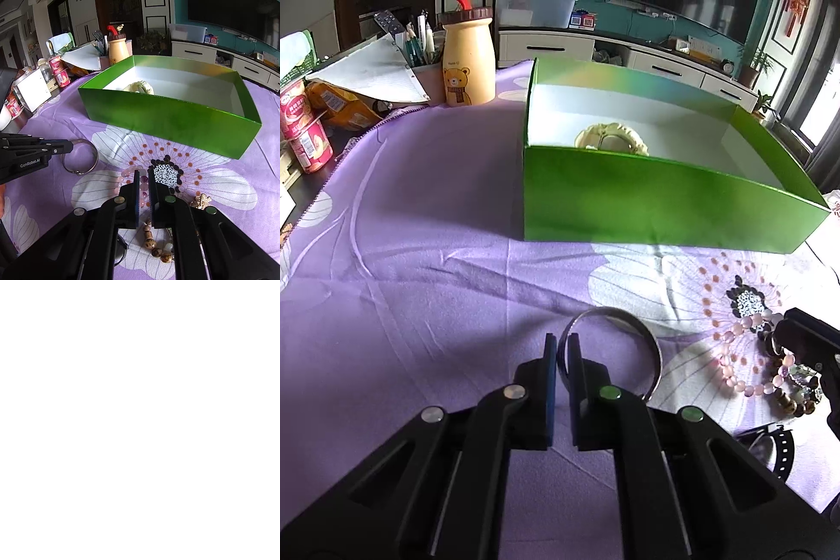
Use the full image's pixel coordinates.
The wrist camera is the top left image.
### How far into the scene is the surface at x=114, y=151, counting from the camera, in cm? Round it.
19 centimetres.

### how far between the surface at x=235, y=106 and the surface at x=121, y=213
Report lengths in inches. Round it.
11 inches.

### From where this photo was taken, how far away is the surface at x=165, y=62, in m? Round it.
0.29 metres.

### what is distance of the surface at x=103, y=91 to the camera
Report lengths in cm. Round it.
18 centimetres.

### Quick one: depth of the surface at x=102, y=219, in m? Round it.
0.06 metres.

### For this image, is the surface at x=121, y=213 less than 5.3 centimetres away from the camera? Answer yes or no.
No.

